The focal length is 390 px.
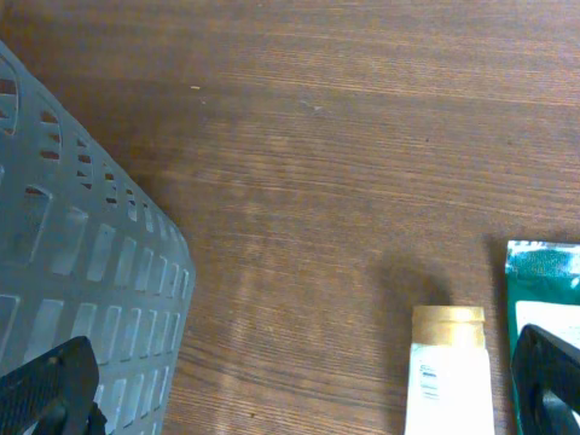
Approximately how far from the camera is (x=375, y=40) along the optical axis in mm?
384

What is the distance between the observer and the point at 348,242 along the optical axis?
1.079 ft

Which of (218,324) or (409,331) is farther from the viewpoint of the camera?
(218,324)

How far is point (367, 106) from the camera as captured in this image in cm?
36.4

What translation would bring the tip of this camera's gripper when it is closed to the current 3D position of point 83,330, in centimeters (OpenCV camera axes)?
(-9.1, 1.6, 7.8)

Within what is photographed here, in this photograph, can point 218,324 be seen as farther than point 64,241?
Yes

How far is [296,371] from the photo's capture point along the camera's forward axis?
1.001 ft

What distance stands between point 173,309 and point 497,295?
247 millimetres

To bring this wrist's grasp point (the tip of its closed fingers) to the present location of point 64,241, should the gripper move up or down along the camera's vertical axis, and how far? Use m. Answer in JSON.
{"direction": "up", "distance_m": 0.025}

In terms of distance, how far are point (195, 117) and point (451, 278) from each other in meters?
0.28

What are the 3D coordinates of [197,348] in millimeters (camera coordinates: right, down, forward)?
(-76, 108, 322)

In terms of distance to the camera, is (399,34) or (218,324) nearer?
(218,324)

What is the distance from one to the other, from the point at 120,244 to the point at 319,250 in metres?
0.17

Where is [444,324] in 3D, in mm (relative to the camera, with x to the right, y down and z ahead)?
(101, 70, 255)

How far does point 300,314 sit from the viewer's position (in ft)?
1.04

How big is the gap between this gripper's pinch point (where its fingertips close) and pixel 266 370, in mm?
231

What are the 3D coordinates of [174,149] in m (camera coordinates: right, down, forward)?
(-0.112, -0.066, 0.384)

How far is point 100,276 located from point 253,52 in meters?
0.30

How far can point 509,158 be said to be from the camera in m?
0.33

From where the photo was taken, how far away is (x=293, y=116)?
374mm

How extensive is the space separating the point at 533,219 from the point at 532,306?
7.3 cm

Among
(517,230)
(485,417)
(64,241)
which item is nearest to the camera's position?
(64,241)

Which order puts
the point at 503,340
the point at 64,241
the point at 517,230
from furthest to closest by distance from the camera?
the point at 517,230
the point at 503,340
the point at 64,241

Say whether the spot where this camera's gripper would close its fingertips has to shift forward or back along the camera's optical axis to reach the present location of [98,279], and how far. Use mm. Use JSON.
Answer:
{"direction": "forward", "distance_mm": 87}

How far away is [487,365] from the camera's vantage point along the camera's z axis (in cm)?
25.4

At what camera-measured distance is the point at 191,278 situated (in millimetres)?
332

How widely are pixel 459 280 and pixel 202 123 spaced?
0.27 meters
